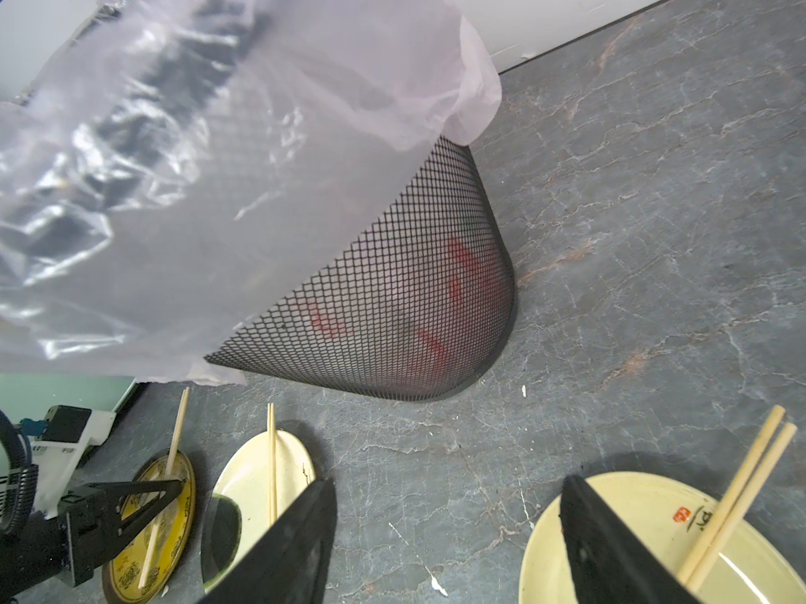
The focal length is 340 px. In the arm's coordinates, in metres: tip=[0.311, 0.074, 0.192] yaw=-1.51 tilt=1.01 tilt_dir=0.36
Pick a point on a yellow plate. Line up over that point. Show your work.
Yellow plate: pixel (665, 510)
Spot straight below the gripper: (556, 492)
Offset right in the picture ~ 0.066 m
Offset up in the picture ~ -0.009 m
Picture right, in the arm's axes = (cos(yaw), sin(yaw)) = (cos(-1.51), sin(-1.51)) = (0.061, -0.998)
Picture up, in the arm's axes = (-sin(yaw), cos(yaw)) = (0.998, 0.061)
Move = offset right * picture right + offset up * picture up = 0.066 * (0.061, -0.998) + (-0.009) * (0.998, 0.061) = (-0.005, -0.066) m
New position = tip + move = (0.311, 0.074) + (-0.005, -0.066) = (0.306, 0.008) m
Length of the move = sqrt((-0.005)**2 + (-0.066)**2) = 0.066 m
Lined up to begin with (within 0.02 m)? 0.066 >= 0.02, so no
